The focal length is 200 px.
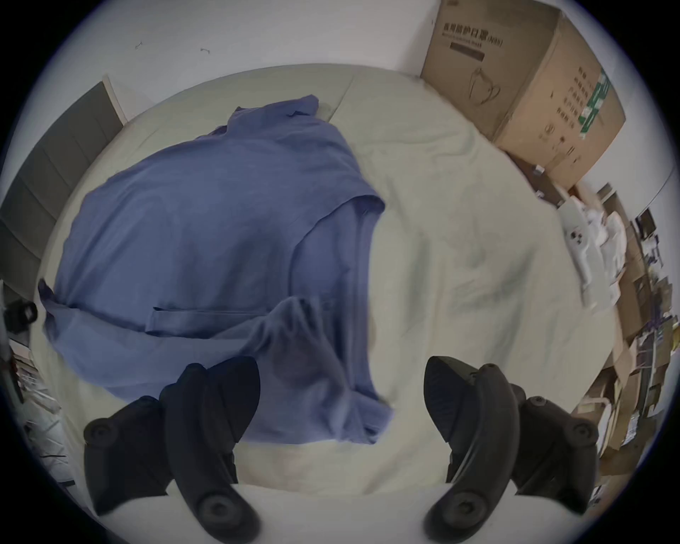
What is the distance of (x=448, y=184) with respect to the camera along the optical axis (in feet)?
0.765

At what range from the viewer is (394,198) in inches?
8.24

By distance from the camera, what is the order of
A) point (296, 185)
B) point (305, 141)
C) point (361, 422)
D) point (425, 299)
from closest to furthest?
point (361, 422), point (425, 299), point (296, 185), point (305, 141)

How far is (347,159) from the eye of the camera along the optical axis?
0.684 ft

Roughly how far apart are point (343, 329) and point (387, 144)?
26.2 centimetres

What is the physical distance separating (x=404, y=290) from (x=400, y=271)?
18 millimetres

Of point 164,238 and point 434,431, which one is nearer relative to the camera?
point 434,431

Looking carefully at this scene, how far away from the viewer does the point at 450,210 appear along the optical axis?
21.5 centimetres

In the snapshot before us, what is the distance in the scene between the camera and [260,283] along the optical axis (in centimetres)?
16.1

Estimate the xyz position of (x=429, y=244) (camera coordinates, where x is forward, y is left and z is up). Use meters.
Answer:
(0.191, -0.091, 0.028)

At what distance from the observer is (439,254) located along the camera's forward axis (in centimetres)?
18.8

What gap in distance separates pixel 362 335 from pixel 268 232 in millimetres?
124

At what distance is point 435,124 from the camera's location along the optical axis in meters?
0.314

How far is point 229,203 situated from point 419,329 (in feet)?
0.750

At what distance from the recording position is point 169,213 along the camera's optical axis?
0.183 m

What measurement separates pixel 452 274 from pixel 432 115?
402 millimetres

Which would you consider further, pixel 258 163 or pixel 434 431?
pixel 258 163

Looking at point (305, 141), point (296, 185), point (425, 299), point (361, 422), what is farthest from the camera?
point (305, 141)

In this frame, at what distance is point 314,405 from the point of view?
0.381ft

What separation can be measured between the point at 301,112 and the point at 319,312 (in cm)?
30.9

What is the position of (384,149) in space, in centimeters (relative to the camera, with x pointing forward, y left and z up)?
(24.5, -6.2, 17.3)

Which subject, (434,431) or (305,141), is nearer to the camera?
(434,431)

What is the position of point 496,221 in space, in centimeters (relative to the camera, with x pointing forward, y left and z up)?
(22.1, -21.9, 7.2)
